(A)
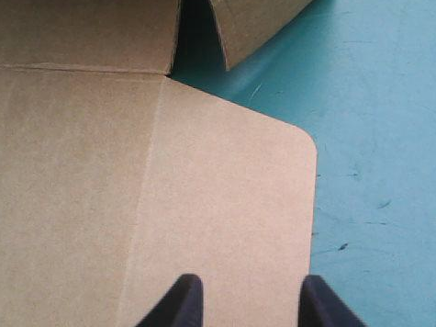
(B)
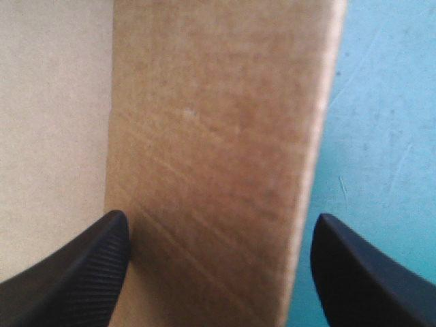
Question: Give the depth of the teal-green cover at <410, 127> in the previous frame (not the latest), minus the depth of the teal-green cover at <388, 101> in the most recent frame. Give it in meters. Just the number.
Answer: 0.102

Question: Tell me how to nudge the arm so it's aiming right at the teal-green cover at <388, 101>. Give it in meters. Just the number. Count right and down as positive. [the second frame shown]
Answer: 0.079, -0.037

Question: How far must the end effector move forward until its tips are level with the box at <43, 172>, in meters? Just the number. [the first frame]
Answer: 0.154

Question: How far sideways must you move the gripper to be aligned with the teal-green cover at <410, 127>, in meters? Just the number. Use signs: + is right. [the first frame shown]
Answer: 0.094

